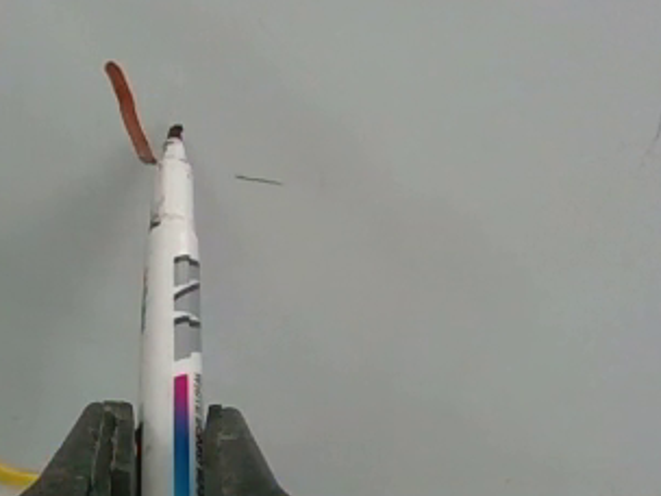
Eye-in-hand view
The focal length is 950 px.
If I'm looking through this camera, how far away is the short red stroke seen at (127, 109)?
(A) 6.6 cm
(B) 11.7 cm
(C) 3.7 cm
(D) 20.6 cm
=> D
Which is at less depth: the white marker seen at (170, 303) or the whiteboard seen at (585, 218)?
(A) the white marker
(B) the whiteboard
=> A
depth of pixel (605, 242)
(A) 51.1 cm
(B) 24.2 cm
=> B
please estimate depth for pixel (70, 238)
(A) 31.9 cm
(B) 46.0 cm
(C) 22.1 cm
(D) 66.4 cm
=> C
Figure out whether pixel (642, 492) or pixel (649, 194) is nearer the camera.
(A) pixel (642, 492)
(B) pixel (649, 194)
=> B
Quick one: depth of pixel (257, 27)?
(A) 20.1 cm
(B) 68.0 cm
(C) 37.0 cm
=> A
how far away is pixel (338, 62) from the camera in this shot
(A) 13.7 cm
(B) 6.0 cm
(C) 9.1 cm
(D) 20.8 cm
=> D
